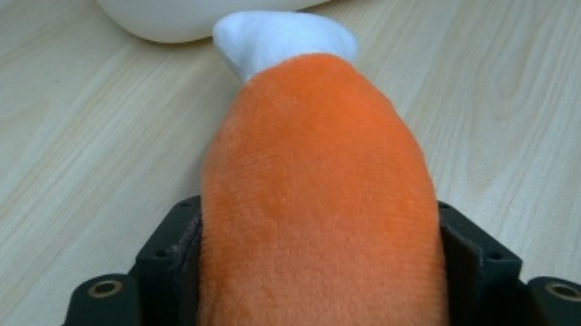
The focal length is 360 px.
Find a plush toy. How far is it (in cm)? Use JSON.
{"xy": [316, 166], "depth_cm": 7.2}
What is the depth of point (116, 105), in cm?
14.6
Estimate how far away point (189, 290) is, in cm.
7.2
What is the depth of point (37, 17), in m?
0.162
